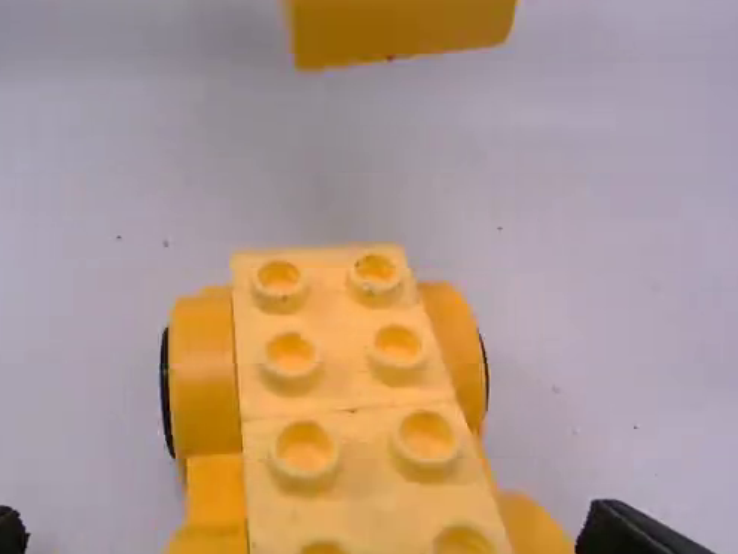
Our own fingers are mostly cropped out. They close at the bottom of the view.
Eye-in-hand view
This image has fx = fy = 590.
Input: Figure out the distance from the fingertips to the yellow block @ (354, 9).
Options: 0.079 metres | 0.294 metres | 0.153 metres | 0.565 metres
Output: 0.079 metres
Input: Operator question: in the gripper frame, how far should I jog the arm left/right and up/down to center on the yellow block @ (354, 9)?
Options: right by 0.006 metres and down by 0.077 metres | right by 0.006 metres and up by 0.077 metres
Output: right by 0.006 metres and up by 0.077 metres
